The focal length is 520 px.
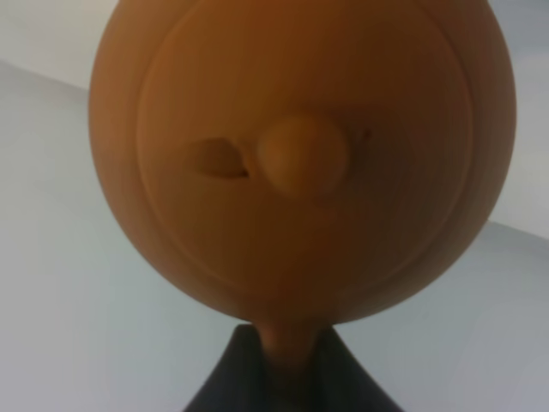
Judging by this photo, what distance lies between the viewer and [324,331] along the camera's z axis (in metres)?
0.106

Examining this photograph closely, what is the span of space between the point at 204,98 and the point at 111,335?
374 millimetres

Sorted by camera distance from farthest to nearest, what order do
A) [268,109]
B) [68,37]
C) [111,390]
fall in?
[111,390], [68,37], [268,109]

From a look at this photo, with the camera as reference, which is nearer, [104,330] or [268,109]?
[268,109]

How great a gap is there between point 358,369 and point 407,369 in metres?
0.331

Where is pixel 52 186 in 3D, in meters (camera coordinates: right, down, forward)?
(-0.179, -0.018, 0.413)

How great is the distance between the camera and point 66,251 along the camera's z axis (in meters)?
0.417

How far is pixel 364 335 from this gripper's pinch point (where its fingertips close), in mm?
295

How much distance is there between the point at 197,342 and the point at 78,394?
10.7 centimetres

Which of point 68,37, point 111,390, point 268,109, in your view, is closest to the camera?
point 268,109

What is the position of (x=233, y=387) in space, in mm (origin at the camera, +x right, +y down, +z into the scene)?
(-8, 31, 90)

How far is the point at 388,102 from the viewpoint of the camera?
88 mm

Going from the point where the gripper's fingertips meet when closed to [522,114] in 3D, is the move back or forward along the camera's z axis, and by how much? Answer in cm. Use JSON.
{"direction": "forward", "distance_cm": 10.7}

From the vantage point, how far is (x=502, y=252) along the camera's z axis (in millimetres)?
378

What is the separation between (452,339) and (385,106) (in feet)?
1.137

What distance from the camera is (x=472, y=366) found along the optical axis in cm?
39.3

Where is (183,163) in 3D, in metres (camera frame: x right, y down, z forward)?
(-0.017, -0.008, 0.090)

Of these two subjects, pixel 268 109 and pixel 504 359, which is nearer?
pixel 268 109

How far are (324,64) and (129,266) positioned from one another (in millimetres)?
362

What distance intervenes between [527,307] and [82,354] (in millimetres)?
344

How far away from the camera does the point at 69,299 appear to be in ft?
1.380

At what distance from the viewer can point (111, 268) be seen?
417mm

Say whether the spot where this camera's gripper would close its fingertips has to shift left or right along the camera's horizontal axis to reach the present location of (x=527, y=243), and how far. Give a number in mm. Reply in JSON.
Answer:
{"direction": "right", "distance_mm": 166}

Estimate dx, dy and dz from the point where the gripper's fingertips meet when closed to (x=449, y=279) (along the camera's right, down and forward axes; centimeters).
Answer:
(12.5, 2.2, 27.0)

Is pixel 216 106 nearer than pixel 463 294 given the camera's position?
Yes

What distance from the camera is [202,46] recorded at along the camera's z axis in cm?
8.6

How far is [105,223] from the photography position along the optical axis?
41.6 centimetres
